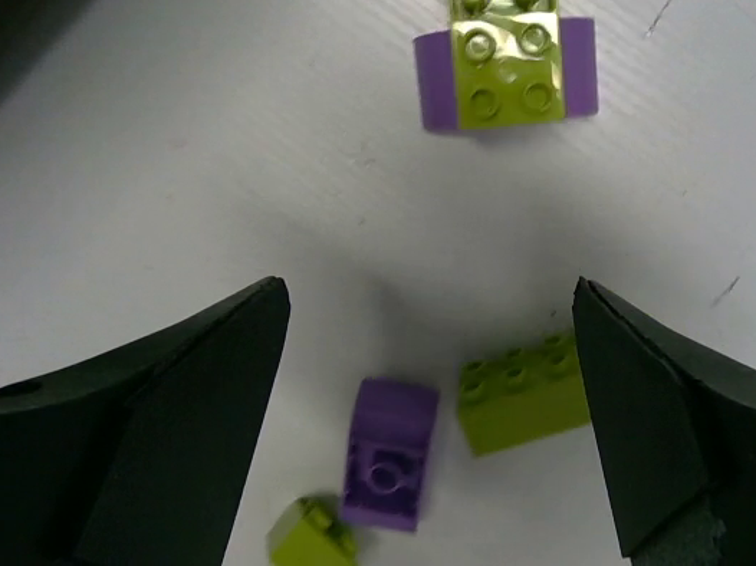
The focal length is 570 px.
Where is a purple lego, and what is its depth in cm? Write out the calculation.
Location: (393, 411)
Endpoints: (375, 527), (400, 382)
Apparent size = √((400 - 375)² + (527 - 382)²) = 147 px
Actual size ≈ 5.7 cm
Distance from the camera = focal length × actual size / apparent size = 570 × 5.7 / 147 = 22.1 cm
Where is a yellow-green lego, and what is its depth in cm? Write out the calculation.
Location: (521, 397)
Endpoints: (508, 351), (535, 438)
Apparent size = √((535 - 508)² + (438 - 351)²) = 91 px
Actual size ≈ 3.4 cm
Distance from the camera = focal length × actual size / apparent size = 570 × 3.4 / 91 = 21.3 cm
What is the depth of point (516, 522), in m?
0.242
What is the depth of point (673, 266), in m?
0.212
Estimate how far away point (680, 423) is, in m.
0.082
